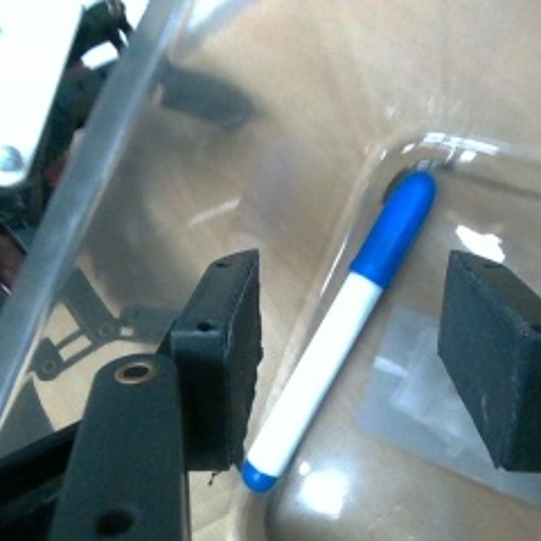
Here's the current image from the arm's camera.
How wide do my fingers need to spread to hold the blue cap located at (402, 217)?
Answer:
about 1.6 centimetres
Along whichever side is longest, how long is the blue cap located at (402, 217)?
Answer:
about 4.8 centimetres
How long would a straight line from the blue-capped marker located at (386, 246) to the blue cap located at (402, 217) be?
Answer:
about 1.3 centimetres
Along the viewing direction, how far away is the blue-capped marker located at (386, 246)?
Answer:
about 18.8 centimetres
